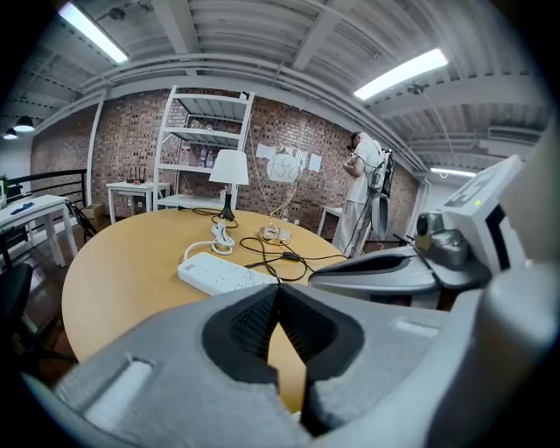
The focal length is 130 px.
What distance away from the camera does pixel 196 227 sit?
1.667ft

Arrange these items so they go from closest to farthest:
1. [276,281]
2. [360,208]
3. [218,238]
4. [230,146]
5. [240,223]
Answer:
[276,281] < [218,238] < [240,223] < [360,208] < [230,146]

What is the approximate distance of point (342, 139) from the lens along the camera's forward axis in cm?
221.9

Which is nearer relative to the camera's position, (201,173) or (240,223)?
(240,223)

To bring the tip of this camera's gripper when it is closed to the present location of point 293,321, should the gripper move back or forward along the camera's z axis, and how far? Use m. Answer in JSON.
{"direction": "back", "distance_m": 0.030}

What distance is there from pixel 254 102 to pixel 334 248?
7.792 ft

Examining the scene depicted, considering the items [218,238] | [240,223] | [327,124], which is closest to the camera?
[218,238]

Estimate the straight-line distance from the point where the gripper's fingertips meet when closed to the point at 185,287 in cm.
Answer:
24.2

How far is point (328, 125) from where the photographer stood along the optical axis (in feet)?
6.782

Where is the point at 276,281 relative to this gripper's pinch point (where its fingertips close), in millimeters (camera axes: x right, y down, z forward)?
(-15, 74, 159)

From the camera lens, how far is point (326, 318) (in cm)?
5.2

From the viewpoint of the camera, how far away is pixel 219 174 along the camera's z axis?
0.590 metres

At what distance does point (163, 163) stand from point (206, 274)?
2.317 meters

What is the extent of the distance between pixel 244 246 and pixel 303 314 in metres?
0.388

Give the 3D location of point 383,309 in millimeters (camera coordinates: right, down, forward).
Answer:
(50, 42, 47)

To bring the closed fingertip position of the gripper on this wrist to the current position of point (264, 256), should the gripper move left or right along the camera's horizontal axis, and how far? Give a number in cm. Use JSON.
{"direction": "left", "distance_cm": 5.4}

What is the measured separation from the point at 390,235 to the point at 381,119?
133.94 inches

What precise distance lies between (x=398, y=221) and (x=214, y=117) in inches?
215.63

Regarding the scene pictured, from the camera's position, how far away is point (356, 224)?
1.219 meters

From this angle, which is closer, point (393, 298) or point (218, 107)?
point (393, 298)

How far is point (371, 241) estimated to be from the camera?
10.588 ft

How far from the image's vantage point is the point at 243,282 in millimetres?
247

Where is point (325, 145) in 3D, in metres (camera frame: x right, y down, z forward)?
(0.859, -1.412, 2.172)

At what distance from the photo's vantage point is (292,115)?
6.108ft

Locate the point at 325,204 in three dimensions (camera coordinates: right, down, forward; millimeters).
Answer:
(904, -350, 2525)

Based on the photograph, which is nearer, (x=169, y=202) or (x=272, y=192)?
(x=169, y=202)

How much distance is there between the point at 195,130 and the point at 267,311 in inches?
66.75
